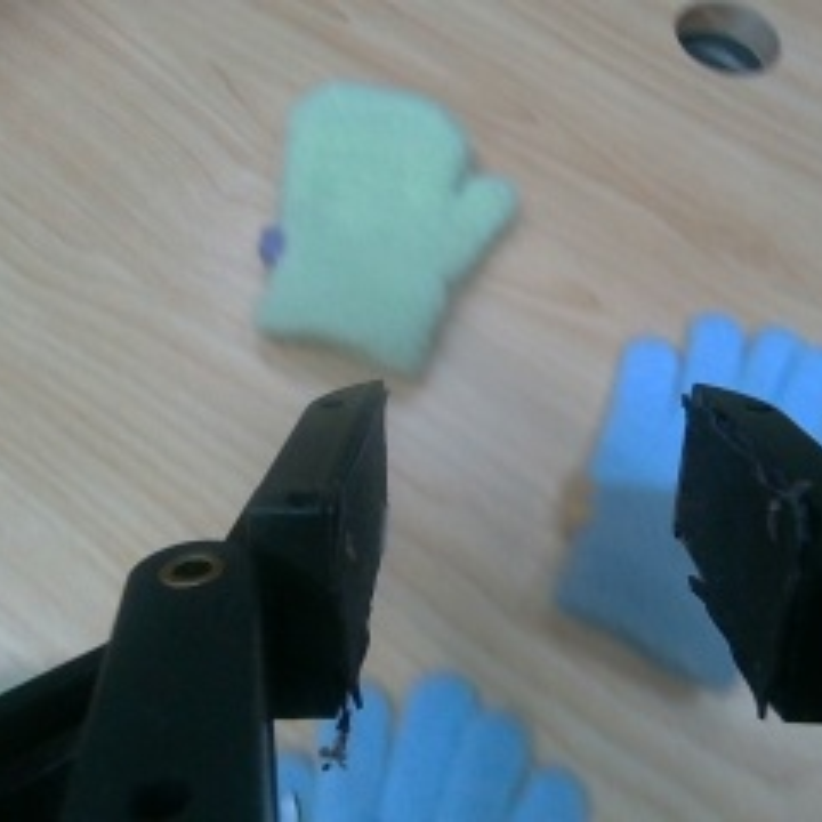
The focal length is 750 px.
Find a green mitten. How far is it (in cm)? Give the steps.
Position in the image: (371, 272)
Opposite edges: (282, 195), (485, 259)
Apparent size = √((485 − 282)² + (259 − 195)²) = 213 px
True size ≈ 7.5 cm
Distance from the camera = focal length × true size ÷ apparent size = 750 × 7.5 ÷ 213 = 26.4 cm
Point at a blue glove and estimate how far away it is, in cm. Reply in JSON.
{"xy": [628, 498], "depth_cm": 23.2}
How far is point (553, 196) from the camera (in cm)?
29.4
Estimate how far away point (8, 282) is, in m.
0.259
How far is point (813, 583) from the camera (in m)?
0.073
